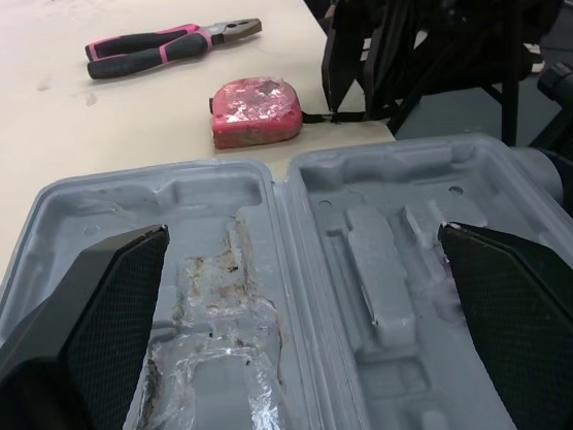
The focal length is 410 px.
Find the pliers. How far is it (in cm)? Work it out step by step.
Location: (129, 54)
Edge pixels: (91, 61), (257, 32)
Size in the image = sqrt((257 - 91)^2 + (61 - 32)^2) = 169 px
True size ≈ 14.4 cm
Depth = focal length * true size / size in the image = 410 * 14.4 / 169 = 34.9 cm
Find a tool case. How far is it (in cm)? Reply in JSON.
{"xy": [310, 327], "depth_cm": 16.2}
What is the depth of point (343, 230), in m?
0.20
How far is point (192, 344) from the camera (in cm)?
16.1
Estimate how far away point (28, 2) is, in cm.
49.4
